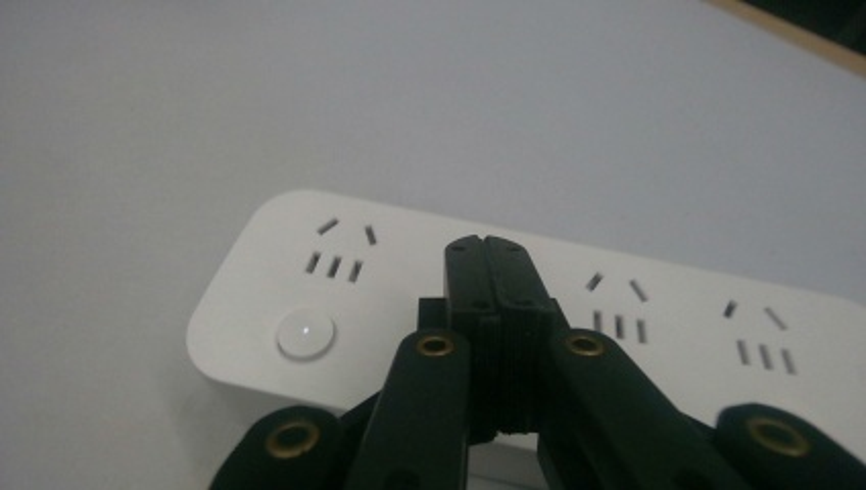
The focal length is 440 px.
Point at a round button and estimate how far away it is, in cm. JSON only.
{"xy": [305, 331], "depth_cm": 11.6}
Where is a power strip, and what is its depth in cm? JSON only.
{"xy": [738, 341], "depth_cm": 12.9}
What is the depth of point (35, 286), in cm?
15.1
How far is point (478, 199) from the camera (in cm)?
20.0
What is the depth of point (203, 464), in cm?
12.4
